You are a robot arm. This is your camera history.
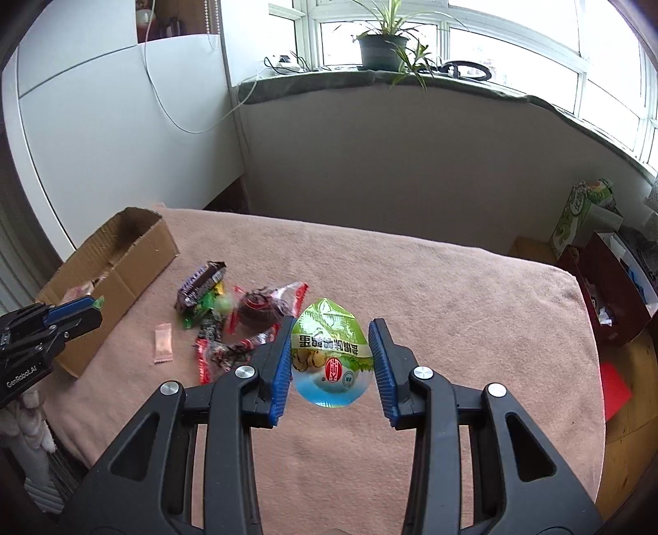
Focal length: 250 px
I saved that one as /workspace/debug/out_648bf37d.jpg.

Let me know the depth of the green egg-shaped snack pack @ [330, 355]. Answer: 9.7 cm.
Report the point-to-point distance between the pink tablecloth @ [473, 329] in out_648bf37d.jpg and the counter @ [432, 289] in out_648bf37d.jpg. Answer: 6.5 cm.
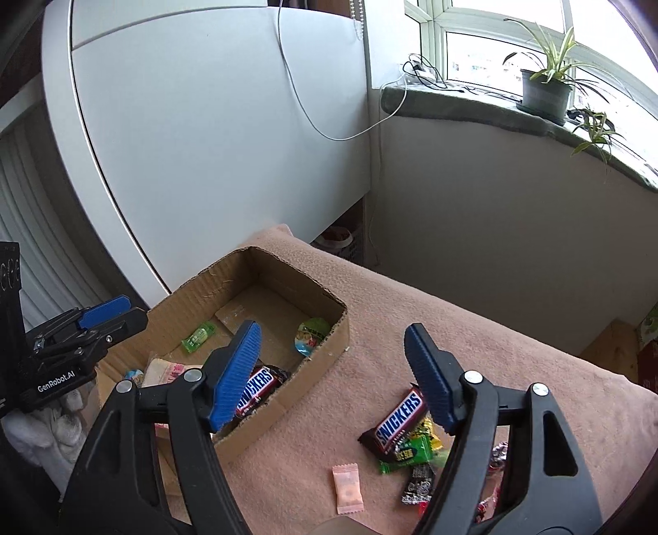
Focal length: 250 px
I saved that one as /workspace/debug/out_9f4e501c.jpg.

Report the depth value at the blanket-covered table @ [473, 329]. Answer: 25.0 cm.
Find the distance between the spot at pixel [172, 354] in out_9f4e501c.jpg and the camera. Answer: 25.4 cm.
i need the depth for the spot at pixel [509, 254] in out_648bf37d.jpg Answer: 73.4 cm.
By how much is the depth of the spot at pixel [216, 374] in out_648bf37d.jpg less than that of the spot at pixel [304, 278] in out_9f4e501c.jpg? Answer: 7.5 cm.
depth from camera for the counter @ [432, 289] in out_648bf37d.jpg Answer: 25.7 cm.
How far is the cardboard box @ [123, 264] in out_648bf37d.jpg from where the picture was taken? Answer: 23.4 cm.
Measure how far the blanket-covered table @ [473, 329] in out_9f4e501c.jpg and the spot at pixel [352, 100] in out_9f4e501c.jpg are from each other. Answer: 55.7 cm.
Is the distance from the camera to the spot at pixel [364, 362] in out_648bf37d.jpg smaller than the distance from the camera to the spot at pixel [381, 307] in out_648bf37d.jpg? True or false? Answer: True.
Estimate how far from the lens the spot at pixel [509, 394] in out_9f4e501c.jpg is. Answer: 6.2 cm.
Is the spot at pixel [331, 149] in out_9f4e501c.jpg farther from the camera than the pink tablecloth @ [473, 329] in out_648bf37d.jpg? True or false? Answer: True.
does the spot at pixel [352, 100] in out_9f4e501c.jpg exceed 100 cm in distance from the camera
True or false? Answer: False.
